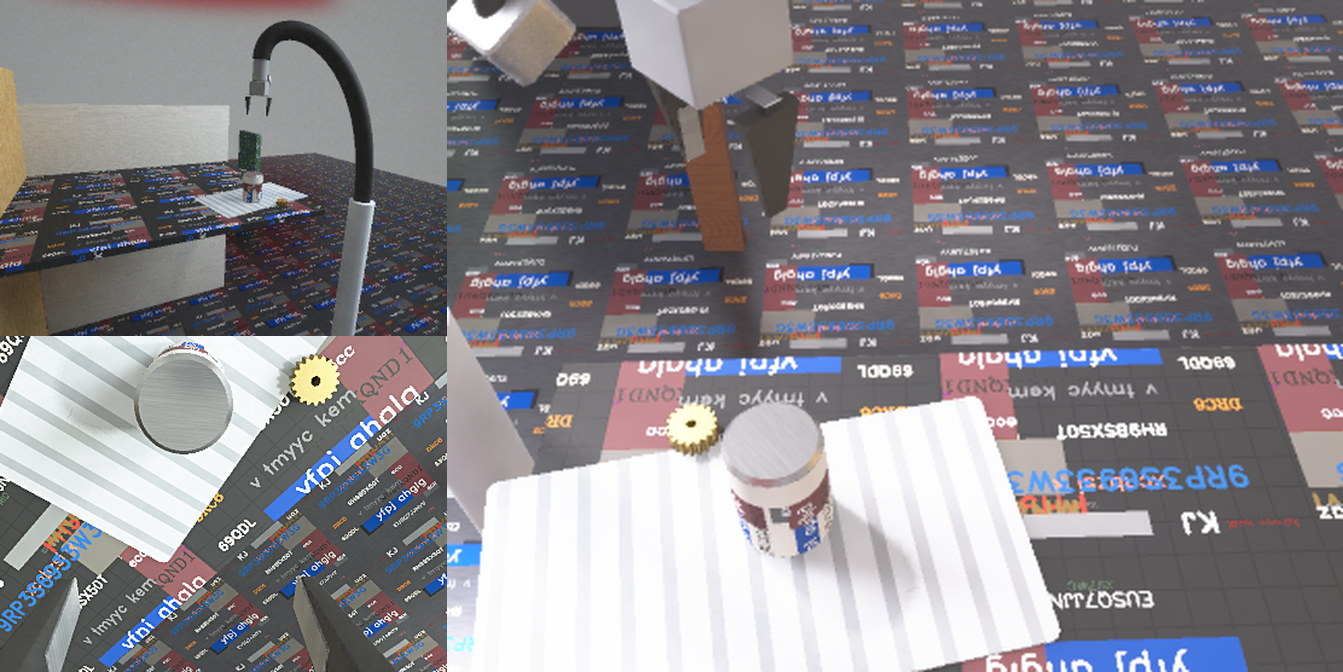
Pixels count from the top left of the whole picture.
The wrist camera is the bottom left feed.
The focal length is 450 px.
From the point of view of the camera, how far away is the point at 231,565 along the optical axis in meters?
1.57

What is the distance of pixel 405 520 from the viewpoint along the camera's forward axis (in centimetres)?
153.9

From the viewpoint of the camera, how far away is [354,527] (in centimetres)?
154.0

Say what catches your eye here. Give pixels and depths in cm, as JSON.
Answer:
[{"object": "can", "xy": [184, 399], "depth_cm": 33.4}, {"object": "gear", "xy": [321, 381], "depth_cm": 42.6}]

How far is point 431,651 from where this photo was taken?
1772 mm

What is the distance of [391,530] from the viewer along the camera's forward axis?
155.1 cm

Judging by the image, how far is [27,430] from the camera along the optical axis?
44.5cm

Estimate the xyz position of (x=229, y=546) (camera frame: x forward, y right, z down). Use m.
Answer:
(0.512, 0.005, 0.049)

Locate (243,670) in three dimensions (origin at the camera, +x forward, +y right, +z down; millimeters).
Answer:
(1768, 78, 666)

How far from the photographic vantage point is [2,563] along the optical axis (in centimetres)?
50.5

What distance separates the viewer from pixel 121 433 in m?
0.45
